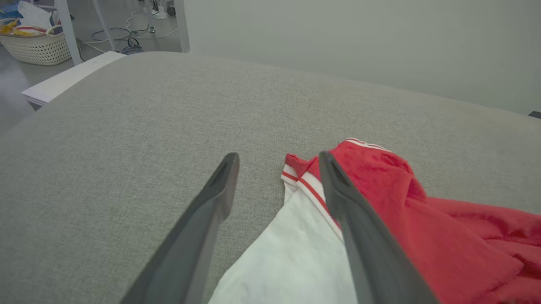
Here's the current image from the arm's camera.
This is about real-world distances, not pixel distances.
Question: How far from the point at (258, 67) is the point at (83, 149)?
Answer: 293 millimetres

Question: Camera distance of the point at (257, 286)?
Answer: 153 millimetres

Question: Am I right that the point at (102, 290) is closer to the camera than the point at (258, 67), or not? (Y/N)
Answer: Y

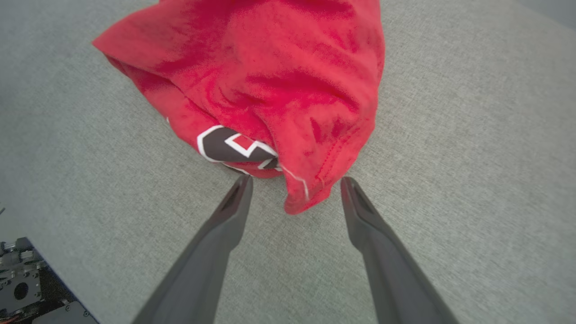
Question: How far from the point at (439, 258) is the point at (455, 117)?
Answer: 100 millimetres

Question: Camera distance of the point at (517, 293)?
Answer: 124 millimetres

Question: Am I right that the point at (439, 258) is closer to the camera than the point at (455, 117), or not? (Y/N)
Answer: Y

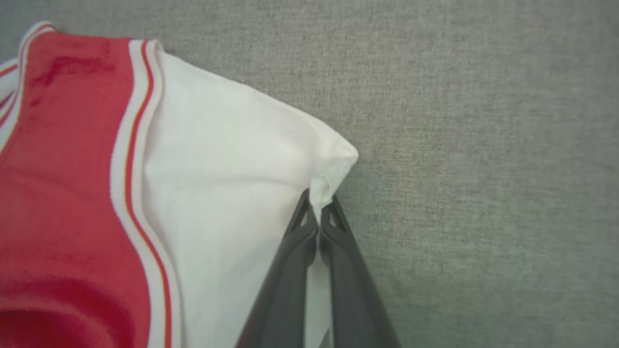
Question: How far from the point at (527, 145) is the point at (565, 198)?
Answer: 25 millimetres

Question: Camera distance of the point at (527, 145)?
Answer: 87 millimetres

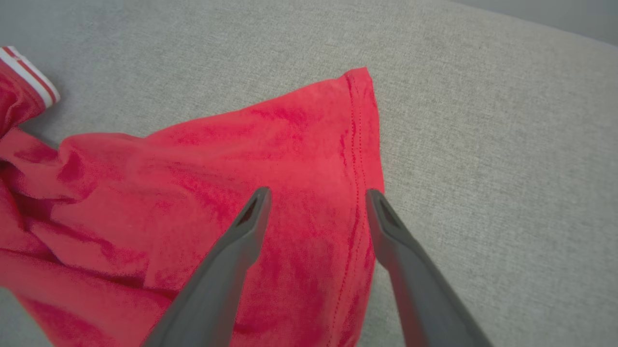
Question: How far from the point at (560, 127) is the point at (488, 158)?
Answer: 63 millimetres

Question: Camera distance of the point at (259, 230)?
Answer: 88 millimetres

